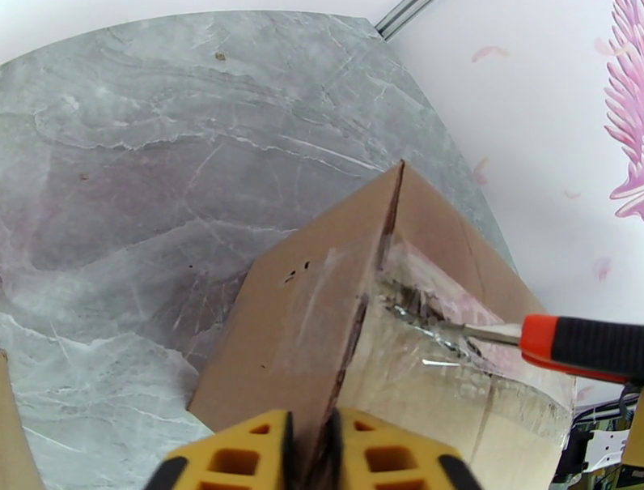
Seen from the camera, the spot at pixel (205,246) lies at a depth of 25.0 centimeters.
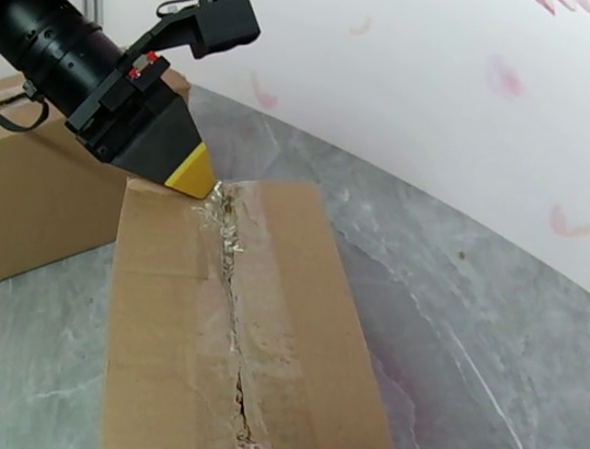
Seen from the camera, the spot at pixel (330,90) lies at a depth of 63.9 centimeters.
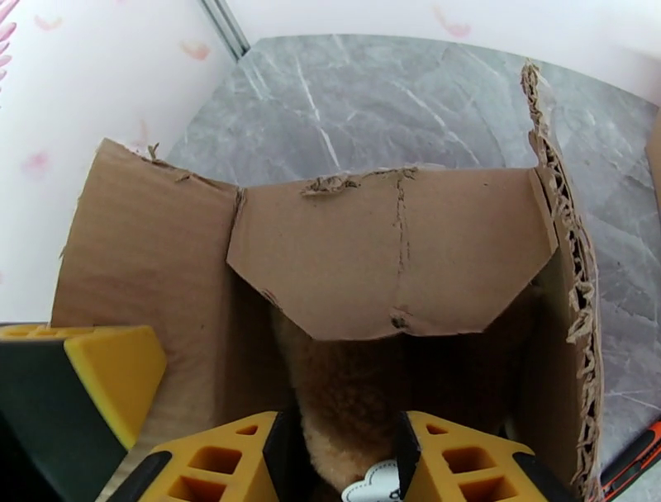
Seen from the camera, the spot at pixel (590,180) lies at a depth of 28.3 centimeters.
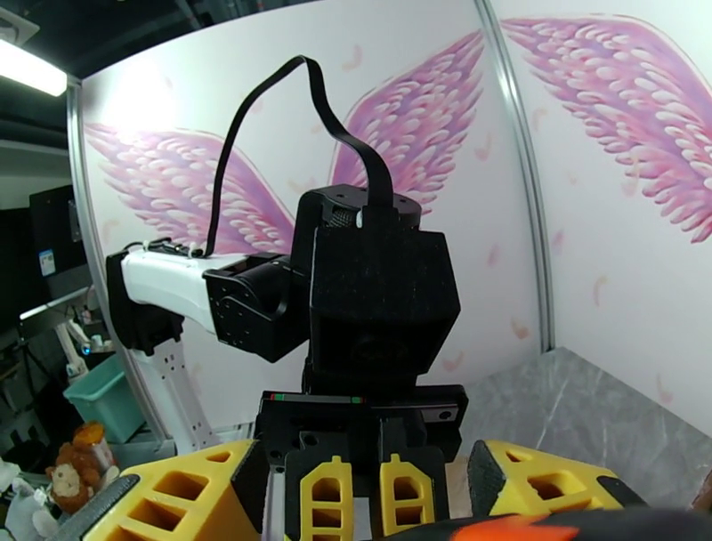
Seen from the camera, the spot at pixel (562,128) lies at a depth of 66.9 centimeters.
